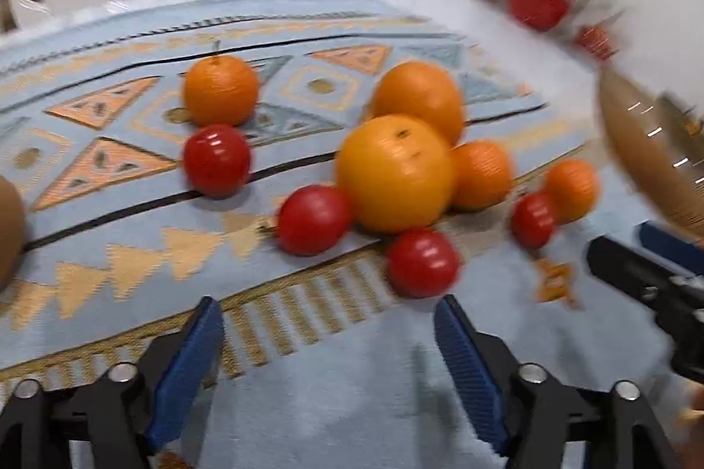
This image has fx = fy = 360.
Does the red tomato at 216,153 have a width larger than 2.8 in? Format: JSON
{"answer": false}
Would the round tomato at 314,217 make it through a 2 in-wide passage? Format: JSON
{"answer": true}
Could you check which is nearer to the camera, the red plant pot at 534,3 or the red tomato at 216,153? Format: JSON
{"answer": "red tomato"}
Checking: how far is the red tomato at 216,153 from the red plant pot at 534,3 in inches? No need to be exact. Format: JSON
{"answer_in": 30}
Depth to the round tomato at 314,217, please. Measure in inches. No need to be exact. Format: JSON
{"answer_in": 6}
